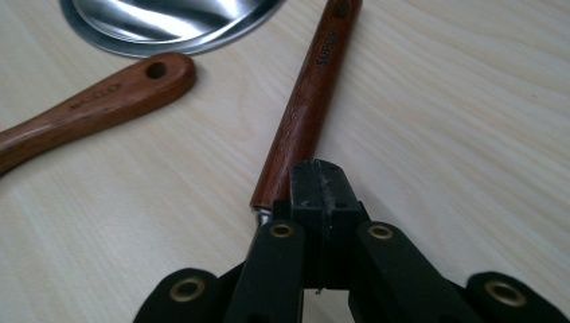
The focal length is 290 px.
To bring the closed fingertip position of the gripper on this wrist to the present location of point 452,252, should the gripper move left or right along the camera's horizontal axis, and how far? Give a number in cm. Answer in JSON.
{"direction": "right", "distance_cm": 5.7}

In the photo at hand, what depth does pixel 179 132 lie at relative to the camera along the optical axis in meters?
0.140

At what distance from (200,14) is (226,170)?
0.307 ft

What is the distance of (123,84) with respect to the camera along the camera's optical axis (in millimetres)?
135

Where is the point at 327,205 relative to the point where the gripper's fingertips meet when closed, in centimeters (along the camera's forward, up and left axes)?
(-3.7, -0.5, -0.2)

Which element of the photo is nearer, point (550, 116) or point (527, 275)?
point (527, 275)

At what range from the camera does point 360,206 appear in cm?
7.5

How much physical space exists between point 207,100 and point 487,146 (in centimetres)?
13.2

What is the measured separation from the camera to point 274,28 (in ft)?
0.530

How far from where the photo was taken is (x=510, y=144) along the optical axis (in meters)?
0.130

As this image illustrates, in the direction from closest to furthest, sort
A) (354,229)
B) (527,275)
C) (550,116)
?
(354,229), (527,275), (550,116)

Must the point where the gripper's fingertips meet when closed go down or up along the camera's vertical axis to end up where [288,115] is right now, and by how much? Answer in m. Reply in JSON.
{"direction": "up", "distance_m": 0.027}

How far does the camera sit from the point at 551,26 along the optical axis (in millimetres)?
153

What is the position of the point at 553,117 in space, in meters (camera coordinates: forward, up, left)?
(0.133, 0.020, -0.123)

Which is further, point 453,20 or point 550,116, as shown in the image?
point 453,20

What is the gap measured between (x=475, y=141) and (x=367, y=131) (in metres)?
0.048

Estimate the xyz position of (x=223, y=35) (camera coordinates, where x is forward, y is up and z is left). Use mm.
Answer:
(159, 68, 33)

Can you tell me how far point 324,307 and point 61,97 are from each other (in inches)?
6.42

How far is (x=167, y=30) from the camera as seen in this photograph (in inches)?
6.28

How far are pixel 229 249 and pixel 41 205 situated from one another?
0.288 ft

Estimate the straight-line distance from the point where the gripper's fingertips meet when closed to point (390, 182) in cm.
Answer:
3.9

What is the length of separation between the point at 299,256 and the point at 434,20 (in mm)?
158

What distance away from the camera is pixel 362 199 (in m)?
0.123

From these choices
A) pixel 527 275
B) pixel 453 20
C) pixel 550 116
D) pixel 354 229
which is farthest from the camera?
pixel 453 20

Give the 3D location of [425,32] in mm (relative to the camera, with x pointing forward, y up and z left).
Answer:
(156, 69, -76)

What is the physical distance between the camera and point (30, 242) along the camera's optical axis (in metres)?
0.123

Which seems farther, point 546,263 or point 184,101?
point 184,101
